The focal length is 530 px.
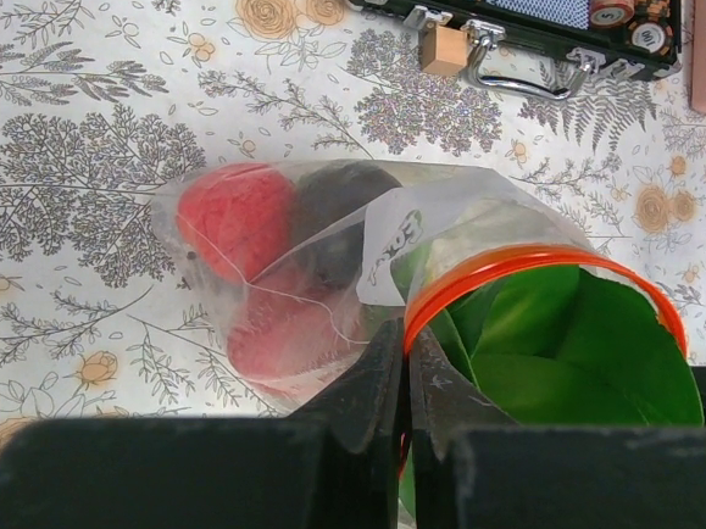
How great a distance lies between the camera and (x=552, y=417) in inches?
5.97

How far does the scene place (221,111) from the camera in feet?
1.130

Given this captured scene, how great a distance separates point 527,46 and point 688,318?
29.5 centimetres

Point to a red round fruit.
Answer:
(235, 213)

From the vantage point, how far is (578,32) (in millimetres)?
382

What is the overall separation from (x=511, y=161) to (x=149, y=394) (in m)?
0.306

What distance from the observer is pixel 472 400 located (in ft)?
0.287

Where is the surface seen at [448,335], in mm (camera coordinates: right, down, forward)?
(24, 18, 132)

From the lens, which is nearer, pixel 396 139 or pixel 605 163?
pixel 396 139

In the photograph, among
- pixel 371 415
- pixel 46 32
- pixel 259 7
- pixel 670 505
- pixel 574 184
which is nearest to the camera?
pixel 670 505

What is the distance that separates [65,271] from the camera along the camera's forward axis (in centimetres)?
31.6

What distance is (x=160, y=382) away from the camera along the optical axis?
0.329 metres

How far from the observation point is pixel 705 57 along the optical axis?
45.6cm

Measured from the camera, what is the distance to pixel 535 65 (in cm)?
41.9

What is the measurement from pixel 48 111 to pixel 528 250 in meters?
0.295

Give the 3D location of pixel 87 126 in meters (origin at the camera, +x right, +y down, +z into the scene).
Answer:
(-0.153, -0.080, 0.322)

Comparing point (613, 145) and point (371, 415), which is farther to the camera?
point (613, 145)

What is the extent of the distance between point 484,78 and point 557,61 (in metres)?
0.084
